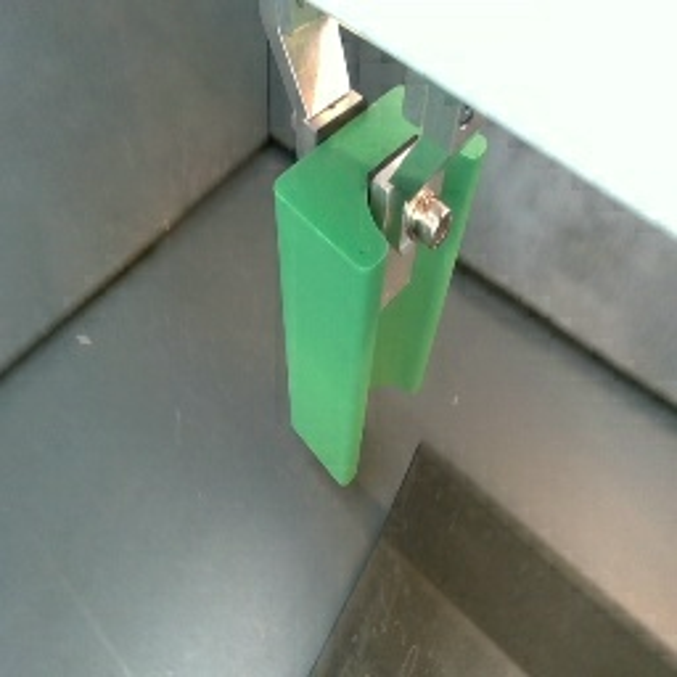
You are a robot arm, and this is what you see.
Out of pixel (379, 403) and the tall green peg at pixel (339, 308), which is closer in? The tall green peg at pixel (339, 308) is in front.
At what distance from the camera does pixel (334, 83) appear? The camera is 13.4 centimetres from pixel (334, 83).
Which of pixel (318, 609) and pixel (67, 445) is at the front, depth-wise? Pixel (318, 609) is closest.
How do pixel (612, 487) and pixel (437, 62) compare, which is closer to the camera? Pixel (437, 62) sits closer.
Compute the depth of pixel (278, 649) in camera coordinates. Depth: 18.1 centimetres.
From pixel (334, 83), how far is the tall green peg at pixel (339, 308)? My estimate is 5.5 centimetres.
